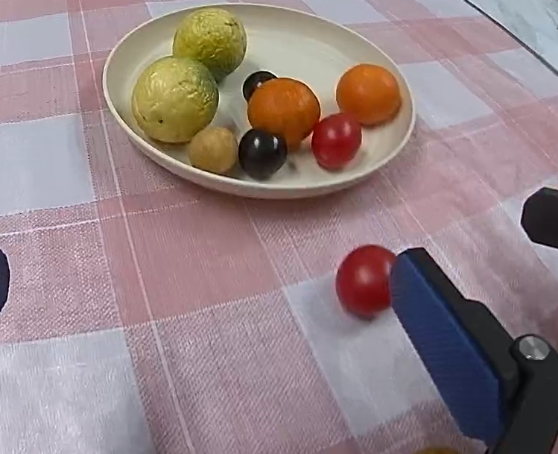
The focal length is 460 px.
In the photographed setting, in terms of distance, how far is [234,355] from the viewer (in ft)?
0.649

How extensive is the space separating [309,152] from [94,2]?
10.61 inches

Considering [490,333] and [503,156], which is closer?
[490,333]

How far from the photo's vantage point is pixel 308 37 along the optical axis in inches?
13.72

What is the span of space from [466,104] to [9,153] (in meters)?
0.344

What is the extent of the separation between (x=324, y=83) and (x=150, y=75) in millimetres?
142

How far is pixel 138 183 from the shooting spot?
24.8cm

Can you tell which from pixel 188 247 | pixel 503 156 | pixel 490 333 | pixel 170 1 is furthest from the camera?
pixel 170 1

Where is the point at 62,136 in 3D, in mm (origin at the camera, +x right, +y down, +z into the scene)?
(-134, -53, 260)

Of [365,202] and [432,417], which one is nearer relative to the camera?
[432,417]

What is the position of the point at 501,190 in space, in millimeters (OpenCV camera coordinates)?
(154, -17, 291)

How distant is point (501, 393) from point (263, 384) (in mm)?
134

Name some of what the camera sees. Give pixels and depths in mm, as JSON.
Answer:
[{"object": "loose red tomato", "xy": [363, 282], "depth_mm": 201}, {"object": "cream plate", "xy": [307, 50], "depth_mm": 347}]

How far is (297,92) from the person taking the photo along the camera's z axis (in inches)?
10.04

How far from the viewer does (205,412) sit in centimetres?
17.9

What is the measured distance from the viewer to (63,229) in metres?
0.220

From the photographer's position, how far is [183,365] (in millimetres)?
190

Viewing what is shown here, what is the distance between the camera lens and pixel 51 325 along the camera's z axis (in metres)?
0.187
